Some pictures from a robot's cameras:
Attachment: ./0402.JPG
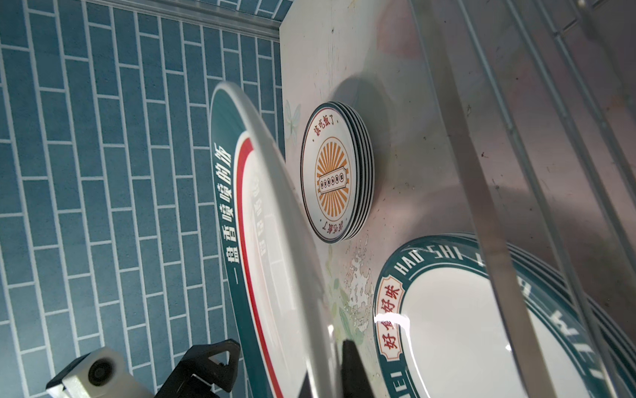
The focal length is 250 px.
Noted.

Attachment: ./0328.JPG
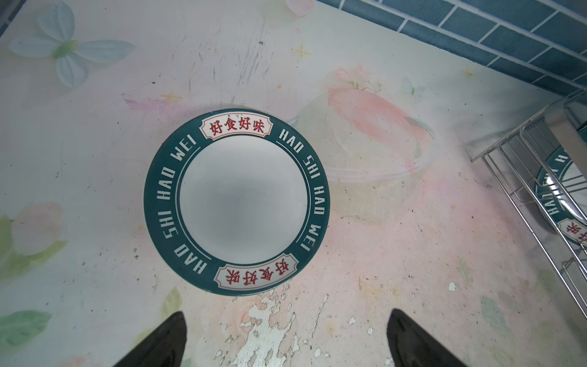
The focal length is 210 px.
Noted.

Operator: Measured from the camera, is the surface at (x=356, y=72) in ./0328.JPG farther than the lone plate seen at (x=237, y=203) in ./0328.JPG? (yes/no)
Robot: yes
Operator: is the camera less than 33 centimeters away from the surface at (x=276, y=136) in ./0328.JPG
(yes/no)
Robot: yes
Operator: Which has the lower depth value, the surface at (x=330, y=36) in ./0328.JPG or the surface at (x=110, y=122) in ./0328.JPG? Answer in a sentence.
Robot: The surface at (x=110, y=122) in ./0328.JPG sits closer.
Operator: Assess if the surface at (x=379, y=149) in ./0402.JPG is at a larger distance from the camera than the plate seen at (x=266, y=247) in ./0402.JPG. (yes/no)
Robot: yes
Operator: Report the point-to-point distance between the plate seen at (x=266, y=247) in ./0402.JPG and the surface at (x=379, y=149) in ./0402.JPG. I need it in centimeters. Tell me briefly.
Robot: Around 19.7 centimeters, point to point.
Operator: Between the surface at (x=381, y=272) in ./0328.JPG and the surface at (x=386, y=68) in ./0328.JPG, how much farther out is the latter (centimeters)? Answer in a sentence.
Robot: It's 9.3 centimeters deeper.
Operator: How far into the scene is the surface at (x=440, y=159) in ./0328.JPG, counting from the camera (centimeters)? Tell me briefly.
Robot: Looks like 31.6 centimeters.
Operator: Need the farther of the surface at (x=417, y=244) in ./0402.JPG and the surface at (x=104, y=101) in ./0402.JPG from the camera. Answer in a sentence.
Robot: The surface at (x=104, y=101) in ./0402.JPG is further away.
